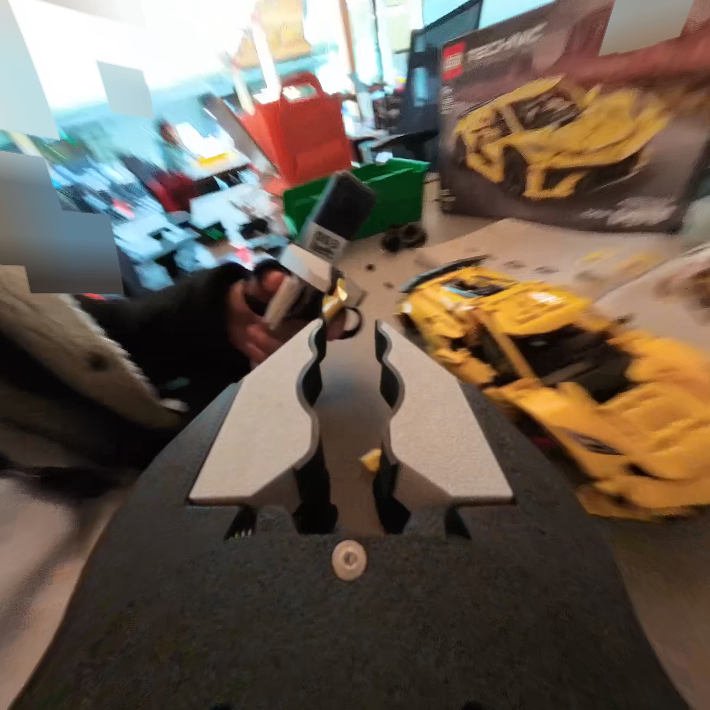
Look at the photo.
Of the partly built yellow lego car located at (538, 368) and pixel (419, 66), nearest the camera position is the partly built yellow lego car located at (538, 368).
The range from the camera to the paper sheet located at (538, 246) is 43 cm.
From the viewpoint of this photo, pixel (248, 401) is 9 cm away.
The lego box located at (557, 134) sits 42 cm from the camera.
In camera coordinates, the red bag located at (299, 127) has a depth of 95 cm.
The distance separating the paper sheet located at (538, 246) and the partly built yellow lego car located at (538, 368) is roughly 30 cm.
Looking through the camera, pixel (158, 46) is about 382 cm away.
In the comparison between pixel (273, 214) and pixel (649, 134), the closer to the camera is pixel (649, 134).
